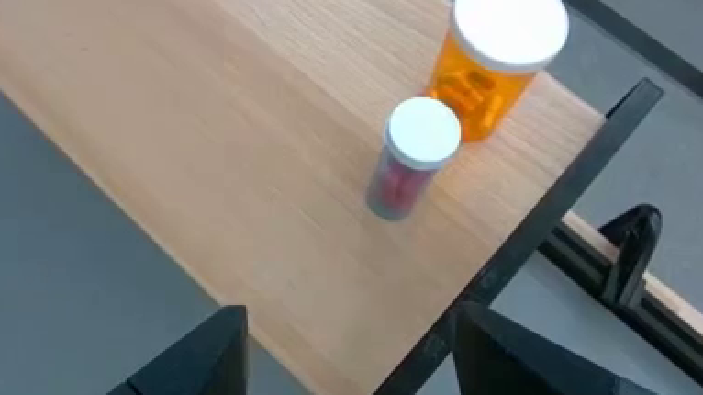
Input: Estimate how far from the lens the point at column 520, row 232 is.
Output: About 237 millimeters from the camera.
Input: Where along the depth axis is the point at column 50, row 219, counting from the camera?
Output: Maybe 397 millimeters.
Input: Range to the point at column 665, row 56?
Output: 1637 millimeters or so.
